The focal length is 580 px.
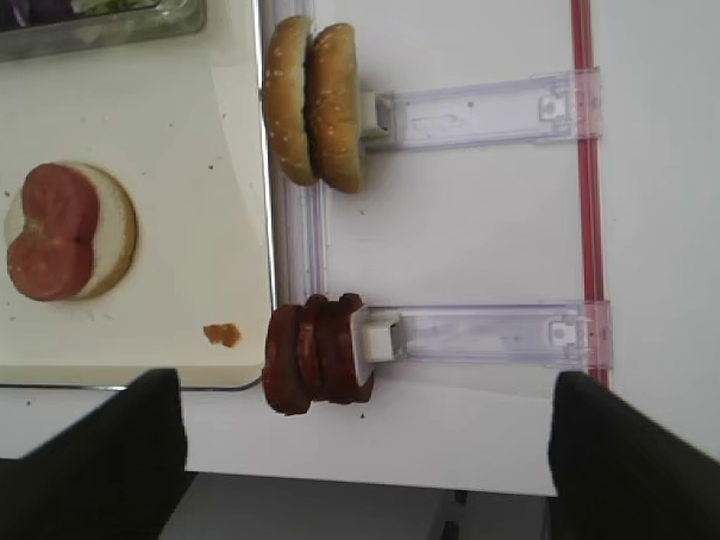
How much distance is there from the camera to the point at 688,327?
0.315m

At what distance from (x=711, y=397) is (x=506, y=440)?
111 mm

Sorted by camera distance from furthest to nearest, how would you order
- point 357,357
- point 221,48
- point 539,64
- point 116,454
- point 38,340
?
1. point 38,340
2. point 221,48
3. point 539,64
4. point 357,357
5. point 116,454

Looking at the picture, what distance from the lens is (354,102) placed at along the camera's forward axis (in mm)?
281

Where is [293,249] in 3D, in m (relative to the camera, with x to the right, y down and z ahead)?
(-0.042, -0.013, 0.370)

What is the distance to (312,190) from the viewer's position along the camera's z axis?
0.365 m

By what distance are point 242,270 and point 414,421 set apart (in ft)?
0.474

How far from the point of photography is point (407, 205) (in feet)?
1.148

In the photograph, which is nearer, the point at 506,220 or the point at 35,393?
the point at 506,220

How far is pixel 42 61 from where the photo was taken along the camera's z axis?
1.342ft

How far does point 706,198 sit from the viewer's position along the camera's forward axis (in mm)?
309

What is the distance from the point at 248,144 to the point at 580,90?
20.2 cm

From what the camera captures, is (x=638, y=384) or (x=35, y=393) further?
(x=35, y=393)

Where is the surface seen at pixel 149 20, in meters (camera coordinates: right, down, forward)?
(-0.130, -0.154, 0.360)

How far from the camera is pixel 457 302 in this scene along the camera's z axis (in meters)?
0.345

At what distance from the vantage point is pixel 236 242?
0.377m

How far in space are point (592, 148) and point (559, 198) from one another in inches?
1.26

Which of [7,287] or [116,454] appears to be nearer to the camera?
[116,454]

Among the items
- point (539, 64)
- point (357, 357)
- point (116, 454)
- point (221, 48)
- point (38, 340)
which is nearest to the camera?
point (116, 454)

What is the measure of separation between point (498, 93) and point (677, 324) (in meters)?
0.162

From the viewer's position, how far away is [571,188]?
32.6 centimetres

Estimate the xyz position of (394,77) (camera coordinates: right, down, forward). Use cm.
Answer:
(2.1, -11.6, 34.8)

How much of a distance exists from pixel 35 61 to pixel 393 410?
1.130ft
